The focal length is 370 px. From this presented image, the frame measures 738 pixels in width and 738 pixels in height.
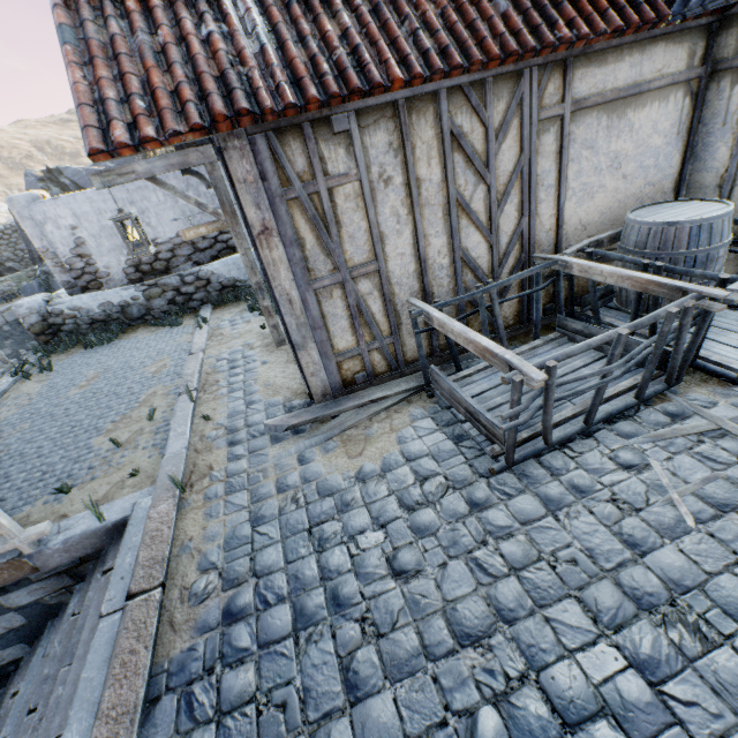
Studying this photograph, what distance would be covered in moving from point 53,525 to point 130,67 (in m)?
4.18

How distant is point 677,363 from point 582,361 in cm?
85

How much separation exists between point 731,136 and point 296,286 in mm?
5123

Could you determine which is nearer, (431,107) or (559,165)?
(431,107)

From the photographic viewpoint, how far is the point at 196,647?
8.24 feet

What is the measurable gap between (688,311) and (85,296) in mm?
11000

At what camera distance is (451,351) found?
13.6ft

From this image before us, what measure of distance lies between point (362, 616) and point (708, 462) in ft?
9.28

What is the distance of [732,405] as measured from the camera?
10.6 ft

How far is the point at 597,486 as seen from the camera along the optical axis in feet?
9.42

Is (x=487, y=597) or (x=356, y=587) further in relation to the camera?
(x=356, y=587)

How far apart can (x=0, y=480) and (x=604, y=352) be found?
7.49 meters

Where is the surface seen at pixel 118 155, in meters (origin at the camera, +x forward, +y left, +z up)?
(2.81, 1.91, 1.63)

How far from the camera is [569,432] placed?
3205mm

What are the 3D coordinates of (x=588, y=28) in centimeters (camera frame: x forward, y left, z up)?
(345, -205, 319)

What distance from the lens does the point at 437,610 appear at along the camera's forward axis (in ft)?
7.82

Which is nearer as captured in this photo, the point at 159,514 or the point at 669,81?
the point at 159,514

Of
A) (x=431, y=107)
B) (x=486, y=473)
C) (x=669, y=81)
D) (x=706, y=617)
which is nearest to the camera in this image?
(x=706, y=617)

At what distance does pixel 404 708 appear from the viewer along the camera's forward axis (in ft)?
6.61

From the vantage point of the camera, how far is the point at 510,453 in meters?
2.97

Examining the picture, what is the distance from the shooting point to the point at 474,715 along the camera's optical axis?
1.93 meters

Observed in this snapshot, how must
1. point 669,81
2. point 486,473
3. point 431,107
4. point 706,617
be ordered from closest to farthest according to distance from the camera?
point 706,617
point 486,473
point 431,107
point 669,81

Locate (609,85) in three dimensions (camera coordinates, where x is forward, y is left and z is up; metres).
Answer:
(3.84, -2.50, 2.94)
